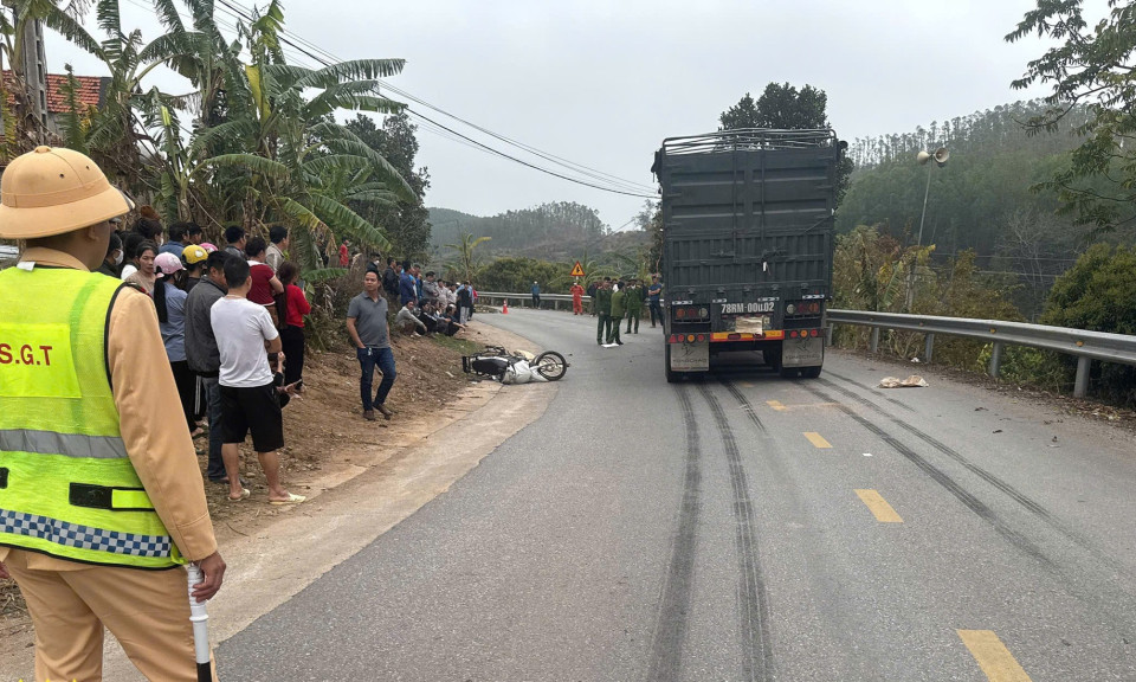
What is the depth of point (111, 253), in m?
6.39
